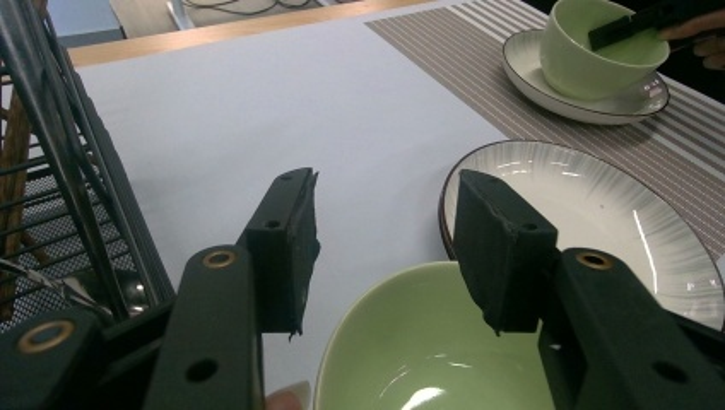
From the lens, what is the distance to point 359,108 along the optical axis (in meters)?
0.374

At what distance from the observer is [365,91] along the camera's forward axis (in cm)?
39.4

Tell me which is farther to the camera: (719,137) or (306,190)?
(719,137)

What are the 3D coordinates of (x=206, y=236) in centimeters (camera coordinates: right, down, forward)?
(-10.8, 2.3, 25.8)

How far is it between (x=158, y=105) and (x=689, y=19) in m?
0.515

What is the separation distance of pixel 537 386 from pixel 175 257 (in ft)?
0.738

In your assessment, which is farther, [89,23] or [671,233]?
[89,23]

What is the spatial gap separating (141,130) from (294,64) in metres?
0.178

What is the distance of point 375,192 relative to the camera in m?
0.302

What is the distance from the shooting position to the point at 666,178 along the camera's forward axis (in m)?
0.352

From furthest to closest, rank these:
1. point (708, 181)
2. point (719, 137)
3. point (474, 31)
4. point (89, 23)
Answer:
point (89, 23)
point (474, 31)
point (719, 137)
point (708, 181)

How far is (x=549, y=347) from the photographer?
7.2 centimetres

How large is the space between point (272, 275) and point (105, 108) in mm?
348

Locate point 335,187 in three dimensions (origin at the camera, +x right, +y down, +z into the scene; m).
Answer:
(-0.020, -0.014, 0.301)

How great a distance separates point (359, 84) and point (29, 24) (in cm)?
30.9

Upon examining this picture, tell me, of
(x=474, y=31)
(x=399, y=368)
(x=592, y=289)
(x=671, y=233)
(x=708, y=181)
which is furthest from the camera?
(x=474, y=31)

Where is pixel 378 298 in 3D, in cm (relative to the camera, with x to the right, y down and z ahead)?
(0.7, 3.9, 15.2)

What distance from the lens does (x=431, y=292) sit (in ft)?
0.541

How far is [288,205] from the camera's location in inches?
3.38

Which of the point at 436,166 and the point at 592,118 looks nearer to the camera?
the point at 436,166

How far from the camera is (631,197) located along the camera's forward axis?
0.937ft

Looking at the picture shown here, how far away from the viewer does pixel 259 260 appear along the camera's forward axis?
78mm

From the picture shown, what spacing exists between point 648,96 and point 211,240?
46.7 cm
